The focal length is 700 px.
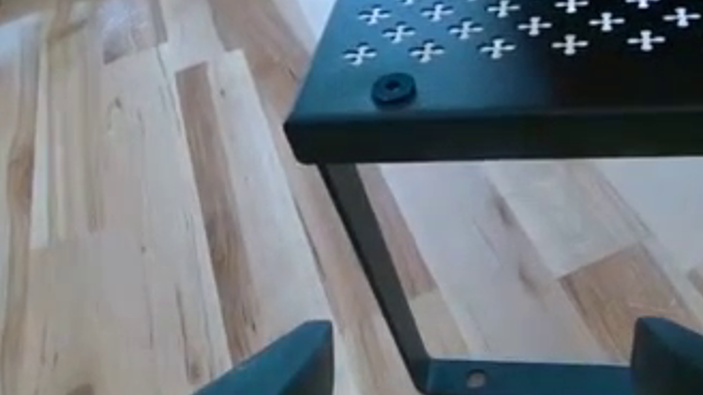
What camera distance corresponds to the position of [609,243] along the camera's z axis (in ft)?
0.89

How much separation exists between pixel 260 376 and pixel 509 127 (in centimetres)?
7.9

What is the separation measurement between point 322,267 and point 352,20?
149 millimetres

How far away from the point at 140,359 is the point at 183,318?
0.077 feet

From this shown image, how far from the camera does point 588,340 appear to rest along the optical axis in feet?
0.80

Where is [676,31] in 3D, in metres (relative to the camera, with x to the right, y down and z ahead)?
(0.069, -0.036, 0.142)

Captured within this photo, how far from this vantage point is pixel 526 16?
159mm

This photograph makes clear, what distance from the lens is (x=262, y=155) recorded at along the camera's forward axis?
367mm

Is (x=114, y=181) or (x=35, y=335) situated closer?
(x=35, y=335)

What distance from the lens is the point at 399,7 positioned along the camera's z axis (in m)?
0.17

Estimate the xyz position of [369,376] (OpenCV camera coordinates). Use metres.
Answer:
(0.008, 0.067, 0.260)

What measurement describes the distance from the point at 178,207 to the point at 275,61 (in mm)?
118

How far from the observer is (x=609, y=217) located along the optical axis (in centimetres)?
28.0

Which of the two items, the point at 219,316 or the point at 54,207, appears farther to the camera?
the point at 54,207

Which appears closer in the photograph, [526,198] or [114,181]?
[526,198]

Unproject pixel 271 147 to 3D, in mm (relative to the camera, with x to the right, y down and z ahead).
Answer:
(-40, -26, 371)

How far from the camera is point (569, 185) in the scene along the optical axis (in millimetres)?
298

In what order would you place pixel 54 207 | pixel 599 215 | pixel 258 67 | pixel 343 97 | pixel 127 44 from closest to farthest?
1. pixel 343 97
2. pixel 599 215
3. pixel 54 207
4. pixel 258 67
5. pixel 127 44

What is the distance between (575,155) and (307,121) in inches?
2.28

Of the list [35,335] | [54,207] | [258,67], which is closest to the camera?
[35,335]

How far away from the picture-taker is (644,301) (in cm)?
24.9

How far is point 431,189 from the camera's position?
318mm

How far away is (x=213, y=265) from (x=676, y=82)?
235mm
